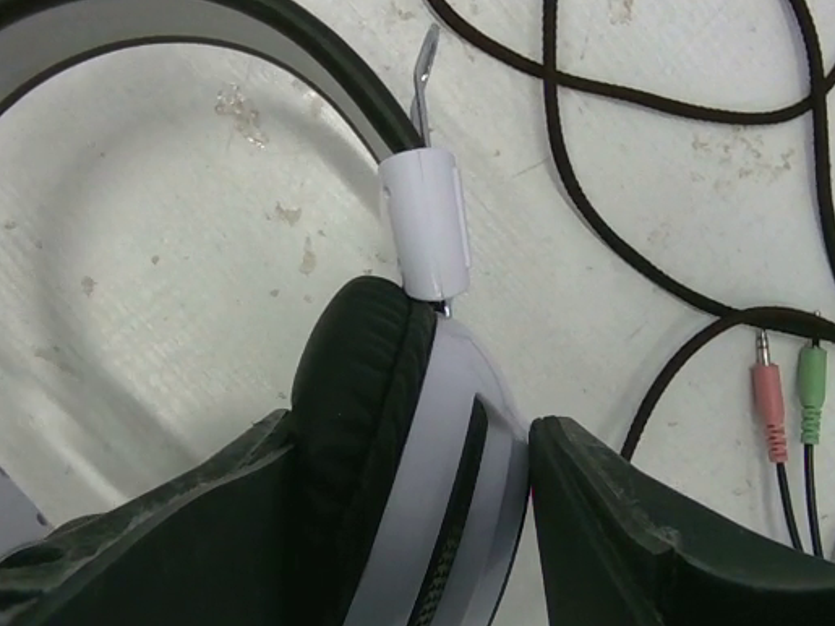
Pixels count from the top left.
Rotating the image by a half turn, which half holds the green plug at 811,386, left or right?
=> Left.
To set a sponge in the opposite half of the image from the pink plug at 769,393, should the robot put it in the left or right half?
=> Left.
